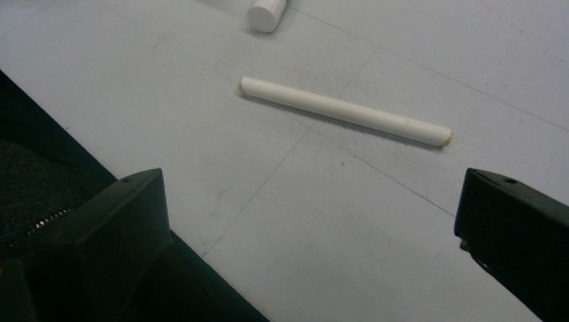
Pixel (454,176) appears at a camera distance of 181 mm.
When pixel (173,128) and pixel (420,207) are compared by distance to the camera, the closer is pixel (420,207).
The distance between the lens and pixel (66,130) is 226 mm.
Pixel (185,90) is at a depth of 231 mm.
Measured from the camera, pixel (286,73) is 228 mm away.
distance from pixel (454,176) to pixel (66,130) is roughly 282 mm
The distance between the lens and pixel (352,246) is 170 mm.
